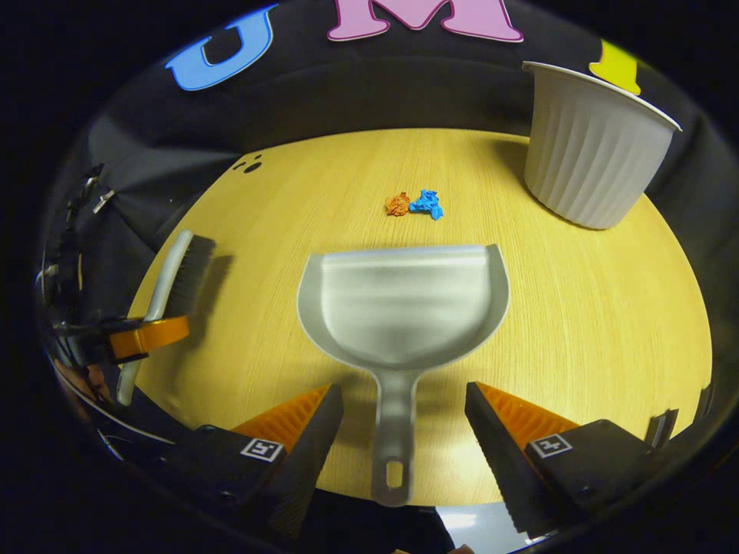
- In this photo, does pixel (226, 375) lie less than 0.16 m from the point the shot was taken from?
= No
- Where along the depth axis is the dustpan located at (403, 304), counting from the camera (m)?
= 0.233
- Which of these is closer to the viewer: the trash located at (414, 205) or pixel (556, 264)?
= pixel (556, 264)
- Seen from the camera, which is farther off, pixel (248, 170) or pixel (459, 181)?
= pixel (248, 170)
